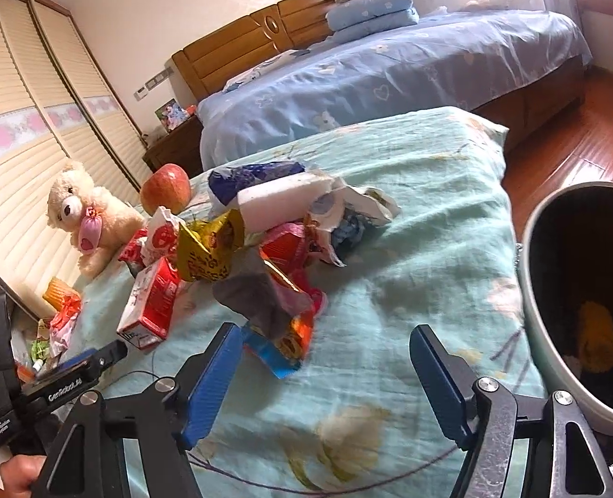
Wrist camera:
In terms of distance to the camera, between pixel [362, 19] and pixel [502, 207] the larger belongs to pixel [362, 19].
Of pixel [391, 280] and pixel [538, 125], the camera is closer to pixel [391, 280].
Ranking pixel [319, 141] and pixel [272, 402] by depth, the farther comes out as pixel [319, 141].
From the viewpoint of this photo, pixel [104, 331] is 0.296 metres away.
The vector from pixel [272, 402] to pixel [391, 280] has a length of 0.100 metres.
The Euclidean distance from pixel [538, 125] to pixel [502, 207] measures 1.095 metres.
